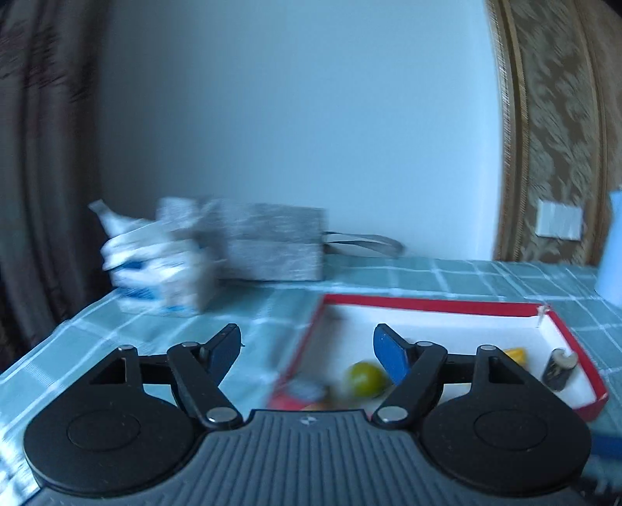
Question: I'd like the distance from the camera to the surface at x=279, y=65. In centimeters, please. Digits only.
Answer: 63.5

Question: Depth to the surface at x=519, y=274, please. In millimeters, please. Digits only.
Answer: 477

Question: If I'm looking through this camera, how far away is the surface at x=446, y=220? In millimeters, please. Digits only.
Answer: 689

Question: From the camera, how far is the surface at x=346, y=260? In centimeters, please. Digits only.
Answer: 55.5

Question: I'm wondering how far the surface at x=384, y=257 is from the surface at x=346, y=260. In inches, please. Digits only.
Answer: 3.4

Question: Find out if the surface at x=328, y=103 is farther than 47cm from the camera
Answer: yes

